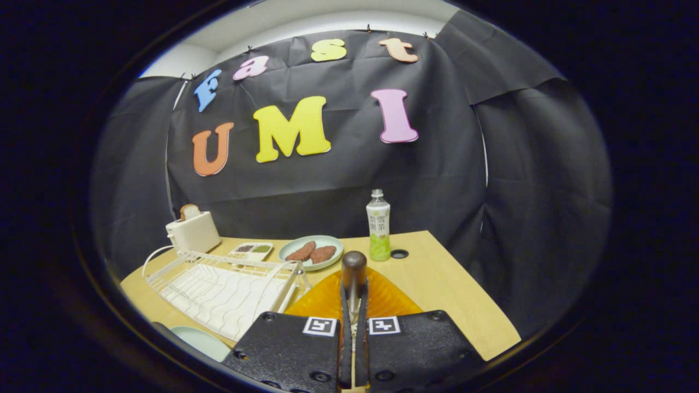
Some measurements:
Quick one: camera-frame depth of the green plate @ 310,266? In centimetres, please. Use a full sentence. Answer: The camera is separated from the green plate @ 310,266 by 40.6 centimetres.
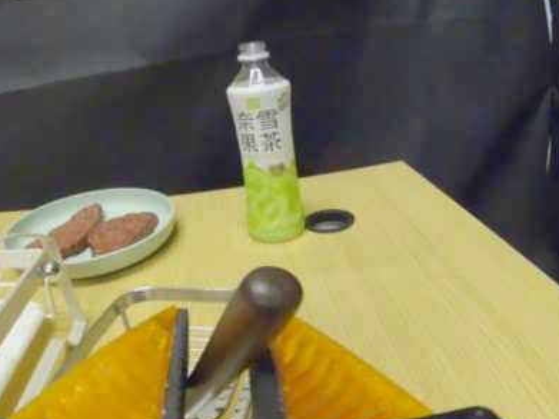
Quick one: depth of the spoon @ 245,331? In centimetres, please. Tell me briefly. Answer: The camera is separated from the spoon @ 245,331 by 10.2 centimetres.
